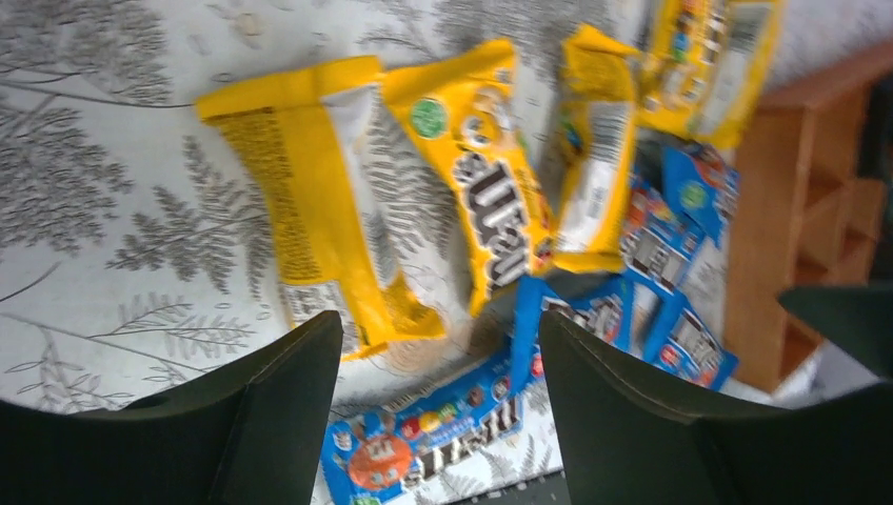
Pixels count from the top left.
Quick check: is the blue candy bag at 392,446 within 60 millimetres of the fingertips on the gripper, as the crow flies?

No

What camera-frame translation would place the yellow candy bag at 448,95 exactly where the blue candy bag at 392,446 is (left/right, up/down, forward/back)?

Left by 27 millimetres, down by 160 millimetres, forward by 29 millimetres

